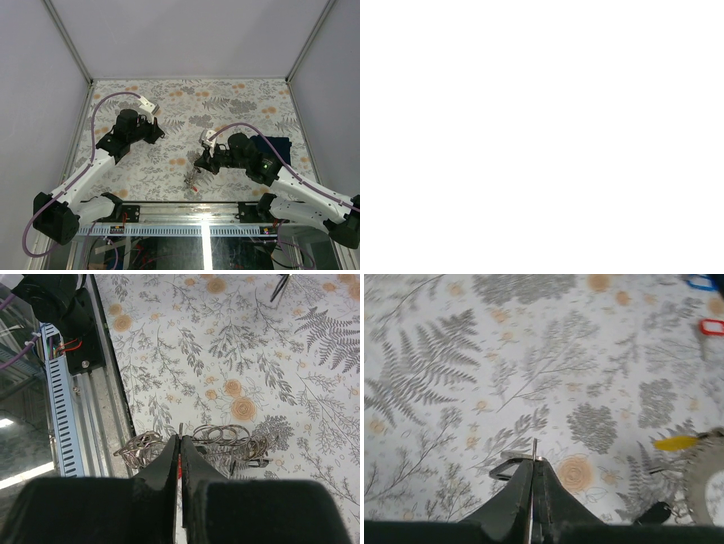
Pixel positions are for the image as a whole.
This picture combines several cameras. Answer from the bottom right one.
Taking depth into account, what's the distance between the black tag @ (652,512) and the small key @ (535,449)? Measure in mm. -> The actual distance between the black tag @ (652,512) and the small key @ (535,449) is close to 153 millimetres.
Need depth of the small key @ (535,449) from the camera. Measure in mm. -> The distance between the lens and the small key @ (535,449) is 333 millimetres.
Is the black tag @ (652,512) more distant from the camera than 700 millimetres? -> no
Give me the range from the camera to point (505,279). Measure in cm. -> From the lens, point (505,279) is about 38.2 centimetres away.
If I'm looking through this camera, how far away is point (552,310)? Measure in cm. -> Relative to the camera, point (552,310) sits at a depth of 38.6 centimetres.
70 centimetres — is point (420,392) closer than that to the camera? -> yes
